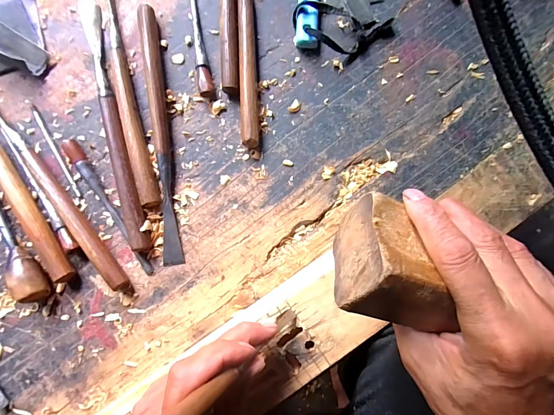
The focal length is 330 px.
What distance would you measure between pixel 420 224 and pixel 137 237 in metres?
0.253

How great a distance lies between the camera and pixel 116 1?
0.366m

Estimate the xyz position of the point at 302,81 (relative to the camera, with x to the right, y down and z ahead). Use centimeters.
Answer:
(2.8, -12.9, 34.6)

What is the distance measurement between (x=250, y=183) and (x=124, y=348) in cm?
20.0

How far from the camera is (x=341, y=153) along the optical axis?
0.333 metres

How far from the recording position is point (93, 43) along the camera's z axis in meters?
0.355

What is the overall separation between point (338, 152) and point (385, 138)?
0.050m

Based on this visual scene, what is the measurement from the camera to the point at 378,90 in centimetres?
34.0

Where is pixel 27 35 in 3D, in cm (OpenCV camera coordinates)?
(-24.7, -17.0, 35.7)

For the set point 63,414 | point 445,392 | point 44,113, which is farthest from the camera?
point 44,113

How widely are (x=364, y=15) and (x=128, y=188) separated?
11.52 inches

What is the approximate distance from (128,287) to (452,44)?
1.344ft

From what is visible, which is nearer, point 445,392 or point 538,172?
point 445,392

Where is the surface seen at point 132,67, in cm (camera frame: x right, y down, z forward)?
(-14.5, -14.1, 35.5)

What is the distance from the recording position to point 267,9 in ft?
1.171

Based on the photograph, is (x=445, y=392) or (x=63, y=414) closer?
(x=445, y=392)

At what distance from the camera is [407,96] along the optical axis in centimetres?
33.7

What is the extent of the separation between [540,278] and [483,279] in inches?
2.00

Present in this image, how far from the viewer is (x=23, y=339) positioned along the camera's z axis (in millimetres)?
329

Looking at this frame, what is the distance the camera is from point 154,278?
32.7cm

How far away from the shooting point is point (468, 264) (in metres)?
0.155

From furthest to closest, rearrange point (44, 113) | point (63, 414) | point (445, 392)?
1. point (44, 113)
2. point (63, 414)
3. point (445, 392)
